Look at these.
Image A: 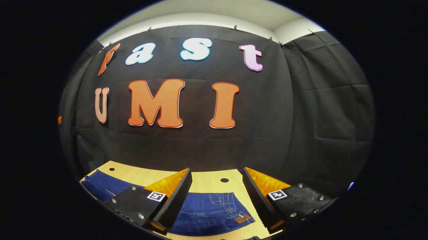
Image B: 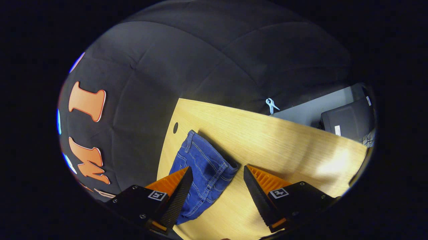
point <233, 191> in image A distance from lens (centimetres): 44
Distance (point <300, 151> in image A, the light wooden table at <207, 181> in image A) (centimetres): 63
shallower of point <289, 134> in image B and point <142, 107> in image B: point <289, 134> in image B
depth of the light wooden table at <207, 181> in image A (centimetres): 55
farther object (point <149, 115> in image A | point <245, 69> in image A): point <245, 69> in image A
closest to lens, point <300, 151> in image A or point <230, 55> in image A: point <300, 151> in image A
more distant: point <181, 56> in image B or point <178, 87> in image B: point <178, 87> in image B
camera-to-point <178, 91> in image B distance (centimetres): 54
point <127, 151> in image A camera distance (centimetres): 53
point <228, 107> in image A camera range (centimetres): 62
